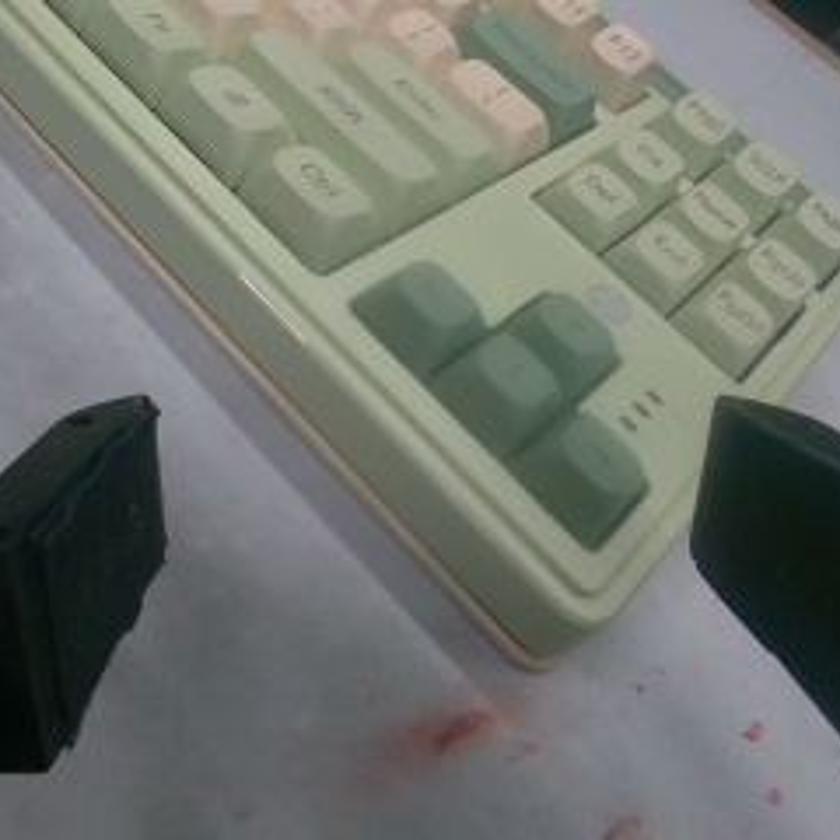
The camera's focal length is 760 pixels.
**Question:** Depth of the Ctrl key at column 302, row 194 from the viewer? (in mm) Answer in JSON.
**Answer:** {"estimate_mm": 133}

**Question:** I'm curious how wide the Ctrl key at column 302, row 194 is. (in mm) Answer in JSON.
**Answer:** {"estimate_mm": 23}

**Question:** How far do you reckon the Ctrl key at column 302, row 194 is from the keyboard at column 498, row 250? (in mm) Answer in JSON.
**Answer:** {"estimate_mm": 42}

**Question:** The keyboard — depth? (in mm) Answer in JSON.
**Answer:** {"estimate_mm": 150}

